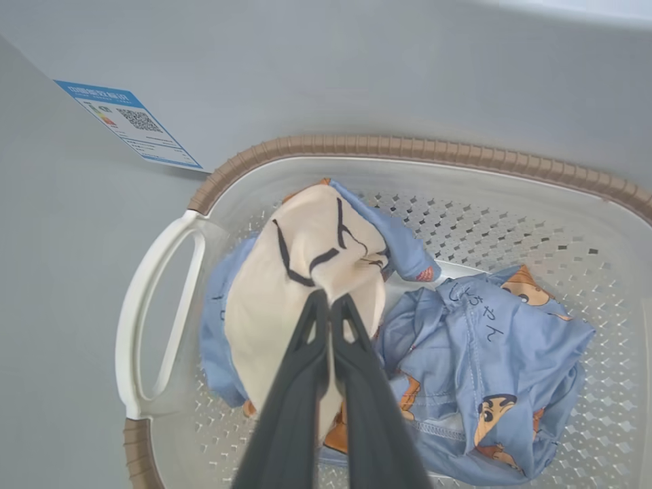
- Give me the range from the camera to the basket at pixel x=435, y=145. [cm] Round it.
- Looks like 18 cm.
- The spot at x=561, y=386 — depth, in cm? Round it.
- The camera is 22 cm from the spot at x=561, y=386.
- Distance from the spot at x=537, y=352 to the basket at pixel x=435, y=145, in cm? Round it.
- Just about 15 cm.
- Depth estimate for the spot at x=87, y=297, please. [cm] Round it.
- About 33 cm from the camera.
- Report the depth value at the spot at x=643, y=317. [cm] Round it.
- The camera is 18 cm from the spot at x=643, y=317.
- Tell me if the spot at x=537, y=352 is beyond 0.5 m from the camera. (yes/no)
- No.
